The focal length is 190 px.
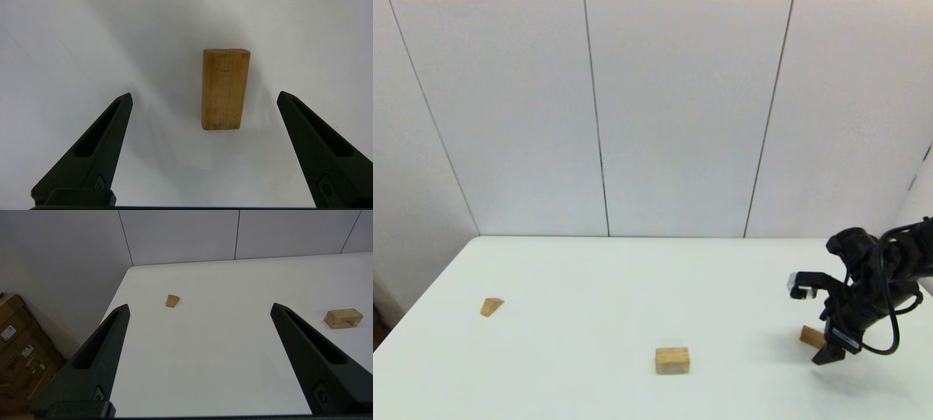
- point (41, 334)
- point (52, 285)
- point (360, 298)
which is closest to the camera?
point (360, 298)

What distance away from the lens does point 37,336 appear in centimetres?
99.9

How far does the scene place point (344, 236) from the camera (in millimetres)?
662

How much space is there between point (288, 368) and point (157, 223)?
0.589m

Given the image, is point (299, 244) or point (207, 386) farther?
point (299, 244)

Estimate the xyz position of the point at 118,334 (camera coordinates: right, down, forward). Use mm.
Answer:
(-38, 9, 100)

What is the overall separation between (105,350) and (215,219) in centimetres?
66.0

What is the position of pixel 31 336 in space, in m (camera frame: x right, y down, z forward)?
(-0.815, 0.094, 0.964)

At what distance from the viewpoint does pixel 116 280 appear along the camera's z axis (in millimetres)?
792

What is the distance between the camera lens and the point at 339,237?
2.188 ft

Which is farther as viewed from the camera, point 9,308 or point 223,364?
point 9,308

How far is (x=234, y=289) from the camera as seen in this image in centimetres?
57.2

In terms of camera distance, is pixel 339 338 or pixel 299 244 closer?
pixel 339 338

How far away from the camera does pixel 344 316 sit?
1.336 feet

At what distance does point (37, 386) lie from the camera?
101.5 cm

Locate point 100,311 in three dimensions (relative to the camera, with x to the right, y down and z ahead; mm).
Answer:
(-432, -31, 912)

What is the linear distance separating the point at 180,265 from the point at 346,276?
1.803 feet

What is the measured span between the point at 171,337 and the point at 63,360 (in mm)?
1132

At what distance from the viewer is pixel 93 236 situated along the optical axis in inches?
26.50

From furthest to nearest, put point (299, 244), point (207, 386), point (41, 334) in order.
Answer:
point (41, 334) > point (299, 244) > point (207, 386)

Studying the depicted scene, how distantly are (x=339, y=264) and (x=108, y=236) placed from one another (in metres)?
0.824

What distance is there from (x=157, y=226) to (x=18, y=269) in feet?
2.030

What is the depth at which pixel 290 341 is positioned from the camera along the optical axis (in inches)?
3.94
